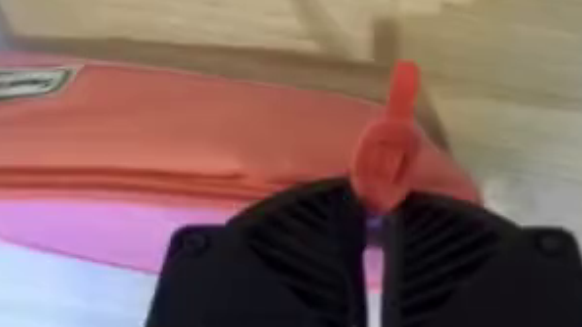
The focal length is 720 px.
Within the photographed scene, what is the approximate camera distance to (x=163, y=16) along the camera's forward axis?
29.6 cm

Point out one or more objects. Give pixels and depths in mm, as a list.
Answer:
- bag (102, 136): 242 mm

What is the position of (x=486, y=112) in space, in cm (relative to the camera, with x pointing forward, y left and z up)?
(28.6, -8.0, 2.1)

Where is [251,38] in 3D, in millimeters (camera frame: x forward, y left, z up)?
(293, 15, 51)

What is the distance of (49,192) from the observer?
0.233 meters

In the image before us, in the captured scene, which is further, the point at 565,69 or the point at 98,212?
the point at 565,69

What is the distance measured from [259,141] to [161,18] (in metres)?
0.099

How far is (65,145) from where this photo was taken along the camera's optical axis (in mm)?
242

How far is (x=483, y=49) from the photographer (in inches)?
10.79

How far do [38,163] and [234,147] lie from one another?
0.065 m

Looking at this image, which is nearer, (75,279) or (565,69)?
(565,69)

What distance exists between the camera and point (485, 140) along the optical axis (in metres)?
0.291

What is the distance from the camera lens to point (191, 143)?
23.1cm

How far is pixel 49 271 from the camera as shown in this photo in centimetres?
37.2

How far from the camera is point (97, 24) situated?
0.999 ft

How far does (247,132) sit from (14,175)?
7.6 cm

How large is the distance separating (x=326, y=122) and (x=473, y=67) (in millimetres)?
84

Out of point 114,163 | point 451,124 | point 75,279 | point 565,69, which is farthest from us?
point 75,279
